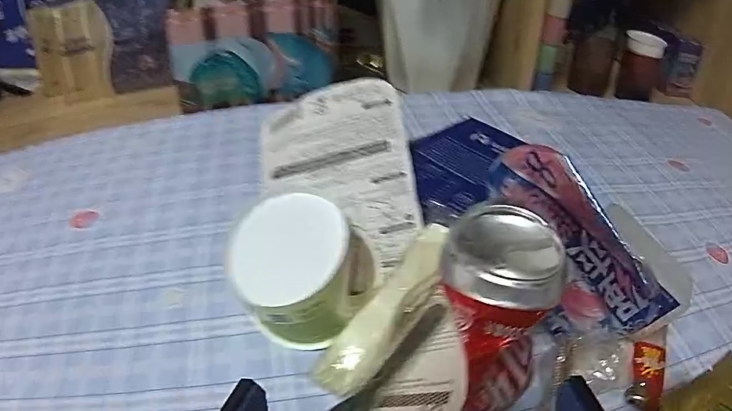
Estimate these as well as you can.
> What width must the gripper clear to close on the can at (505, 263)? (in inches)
about 1.8 in
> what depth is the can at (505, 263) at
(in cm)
about 19.2 cm
